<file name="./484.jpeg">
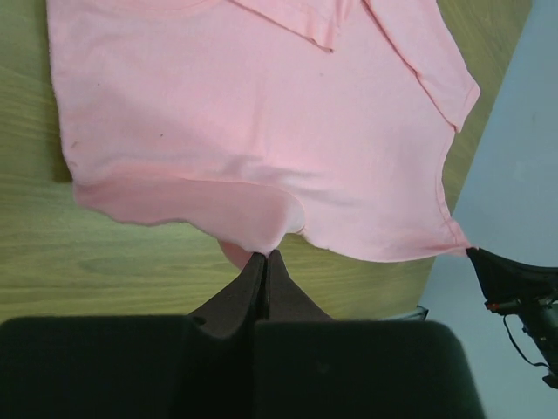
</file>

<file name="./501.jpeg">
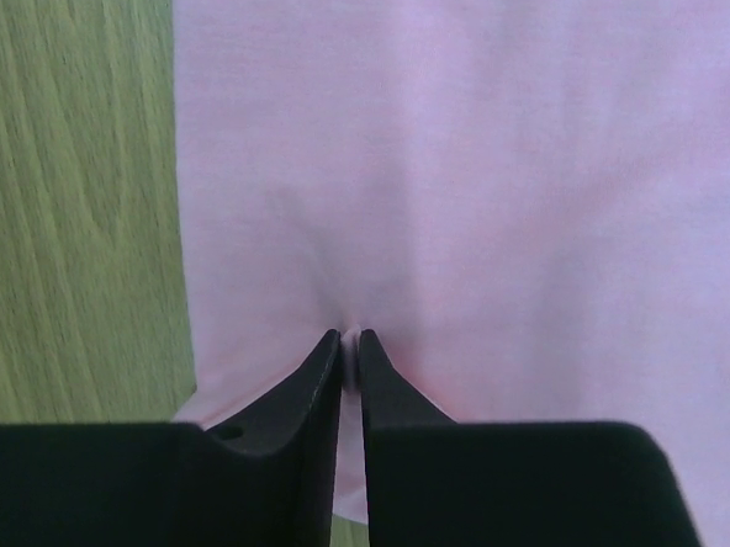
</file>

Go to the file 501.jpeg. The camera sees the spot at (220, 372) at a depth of 17 centimeters.
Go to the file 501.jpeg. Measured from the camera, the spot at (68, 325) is 16 centimeters away.
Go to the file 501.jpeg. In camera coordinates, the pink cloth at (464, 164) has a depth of 15 centimeters.
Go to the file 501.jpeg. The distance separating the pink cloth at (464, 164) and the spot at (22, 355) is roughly 16 centimeters.
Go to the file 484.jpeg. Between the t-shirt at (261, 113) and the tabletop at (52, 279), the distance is 21 centimeters.
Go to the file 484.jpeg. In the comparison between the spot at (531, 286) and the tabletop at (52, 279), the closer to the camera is the tabletop at (52, 279).
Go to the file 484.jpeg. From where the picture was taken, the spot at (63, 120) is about 20 centimeters away.
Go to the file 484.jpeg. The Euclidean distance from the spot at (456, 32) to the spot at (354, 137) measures 28 centimeters.
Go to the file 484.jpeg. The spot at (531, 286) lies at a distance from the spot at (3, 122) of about 58 centimeters.
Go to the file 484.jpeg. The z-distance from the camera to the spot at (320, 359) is 3 centimeters.
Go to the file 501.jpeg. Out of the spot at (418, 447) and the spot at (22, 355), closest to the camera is the spot at (418, 447).
